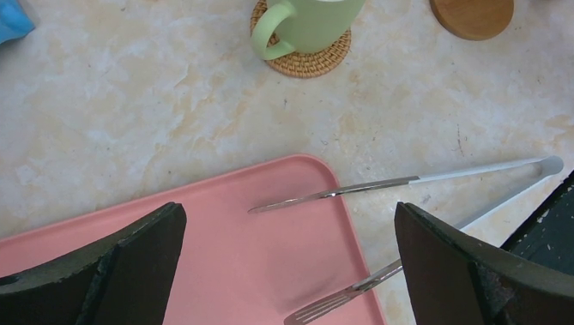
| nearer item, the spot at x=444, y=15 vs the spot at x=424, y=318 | the spot at x=424, y=318 |
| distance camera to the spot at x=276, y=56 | 12.7 inches |
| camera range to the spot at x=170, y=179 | 12.7 inches |
